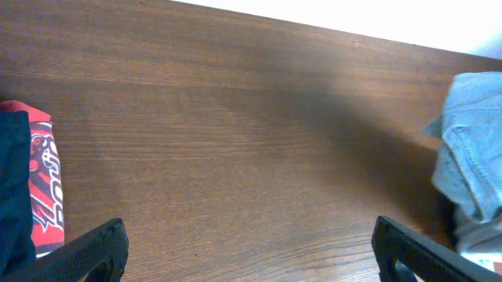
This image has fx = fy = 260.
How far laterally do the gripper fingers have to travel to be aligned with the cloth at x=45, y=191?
190 mm left
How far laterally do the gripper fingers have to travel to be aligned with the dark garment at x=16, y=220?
180 mm left
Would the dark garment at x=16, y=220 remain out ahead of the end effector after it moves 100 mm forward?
no
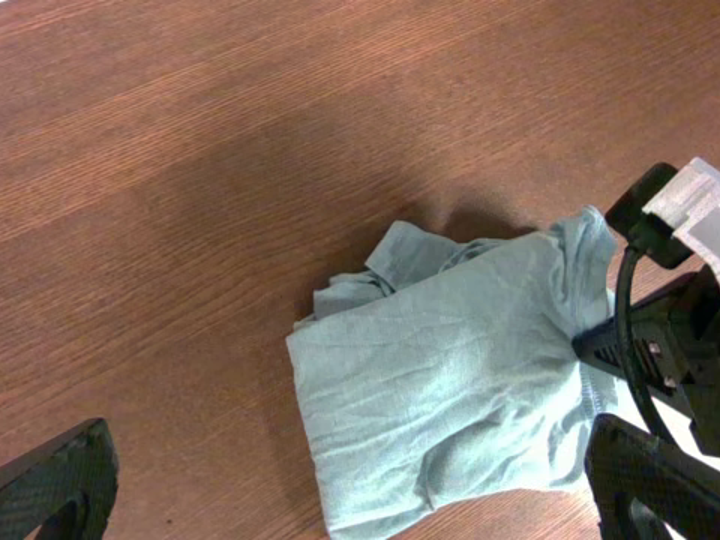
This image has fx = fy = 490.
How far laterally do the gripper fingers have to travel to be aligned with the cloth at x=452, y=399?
58 mm right
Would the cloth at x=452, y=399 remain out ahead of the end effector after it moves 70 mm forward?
yes
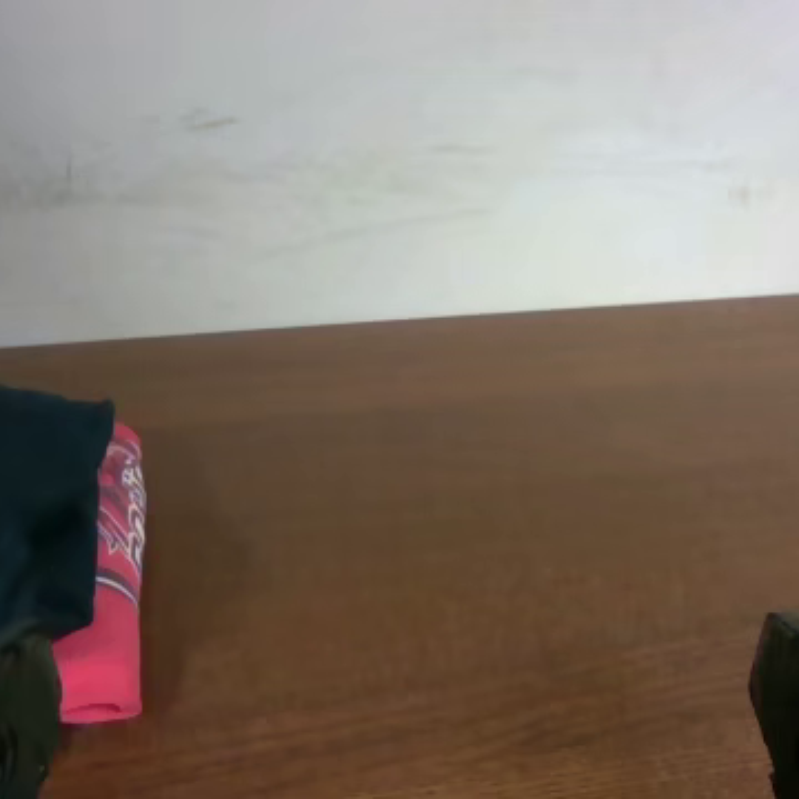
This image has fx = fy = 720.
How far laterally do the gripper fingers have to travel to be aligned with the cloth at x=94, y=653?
118 mm left
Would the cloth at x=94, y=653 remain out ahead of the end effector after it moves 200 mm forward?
no
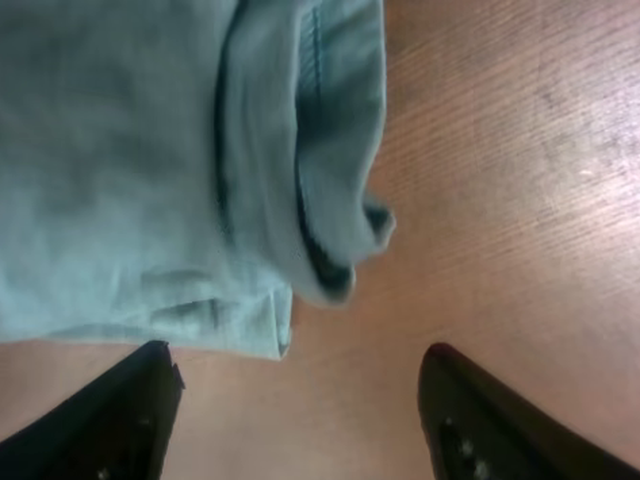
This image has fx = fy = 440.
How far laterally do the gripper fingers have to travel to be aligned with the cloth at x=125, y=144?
52 mm left
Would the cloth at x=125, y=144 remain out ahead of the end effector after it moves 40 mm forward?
yes
